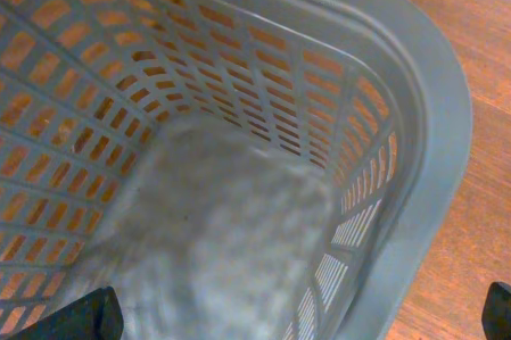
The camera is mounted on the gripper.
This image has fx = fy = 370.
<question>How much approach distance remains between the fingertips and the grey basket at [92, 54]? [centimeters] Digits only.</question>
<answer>24.7</answer>
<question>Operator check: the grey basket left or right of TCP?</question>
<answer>left</answer>
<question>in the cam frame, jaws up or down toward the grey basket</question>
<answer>up</answer>
